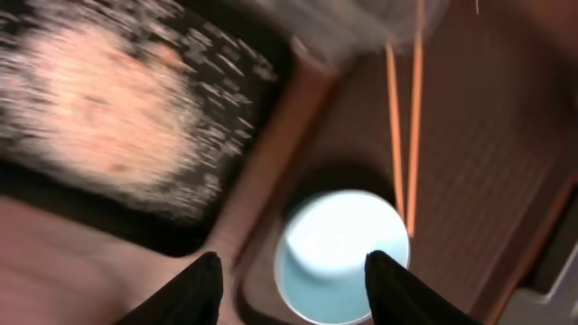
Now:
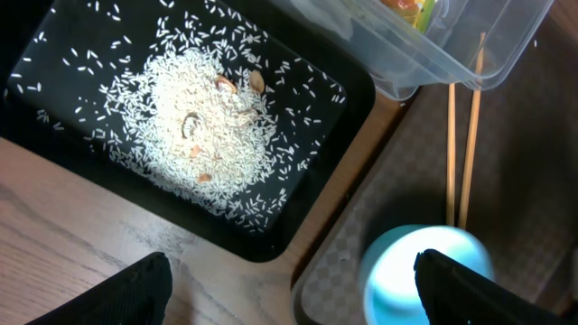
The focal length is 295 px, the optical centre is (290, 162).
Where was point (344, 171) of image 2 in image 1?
[277, 150]
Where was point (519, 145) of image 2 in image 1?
[466, 112]
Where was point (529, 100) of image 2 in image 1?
[473, 63]
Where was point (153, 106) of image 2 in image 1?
[43, 91]
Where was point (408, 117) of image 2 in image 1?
[344, 88]
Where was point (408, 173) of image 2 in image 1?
[349, 148]
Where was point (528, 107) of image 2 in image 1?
[473, 71]
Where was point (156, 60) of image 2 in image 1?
[39, 36]
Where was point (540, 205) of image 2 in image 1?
[491, 173]
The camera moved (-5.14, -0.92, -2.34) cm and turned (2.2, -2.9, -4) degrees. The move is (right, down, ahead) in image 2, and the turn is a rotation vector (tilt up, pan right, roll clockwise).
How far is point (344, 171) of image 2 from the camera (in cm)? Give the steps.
Same point in image 1: (277, 150)
Lens distortion: small
With the camera's turn undone = (277, 150) rotated by (-2.2, 2.9, 4) degrees = (292, 161)
Disparity in x = 292 - 344 = -52 px
Pixels from centre = 292 - 290 = 2 px
Depth = (focal length * move right - pixels from centre * move ahead) / disparity = (295 * (-5.14) - 2 * (-2.34)) / (-52) = (-1516.3 - (-4.68)) / (-52) = -1511.62 / (-52) = 29.1 cm
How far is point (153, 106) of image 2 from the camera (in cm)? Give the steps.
Same point in image 1: (43, 91)
Lens distortion: small
With the camera's turn undone = (43, 91) rotated by (-2.2, 2.9, 4) degrees = (74, 90)
Disparity in x = 74 - 153 = -79 px
Pixels from centre = 74 - 290 = -216 px
Depth = (focal length * move right - pixels from centre * move ahead) / disparity = (295 * (-5.14) - (-216) * (-2.34)) / (-79) = (-1516.3 - 505.44) / (-79) = -2021.74 / (-79) = 25.6 cm
